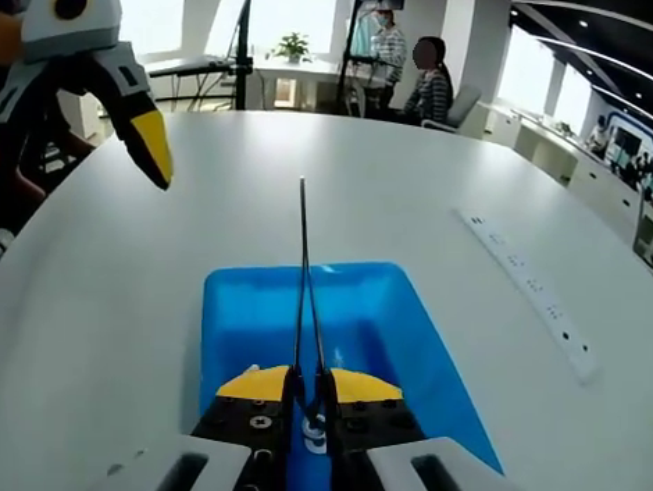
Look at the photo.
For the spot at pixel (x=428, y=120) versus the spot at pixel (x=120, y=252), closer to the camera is the spot at pixel (x=120, y=252).
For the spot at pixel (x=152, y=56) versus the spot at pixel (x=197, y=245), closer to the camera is the spot at pixel (x=197, y=245).
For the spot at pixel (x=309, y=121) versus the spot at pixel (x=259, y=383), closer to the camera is the spot at pixel (x=259, y=383).
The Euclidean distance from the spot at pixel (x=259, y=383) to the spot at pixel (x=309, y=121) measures 25 inches.
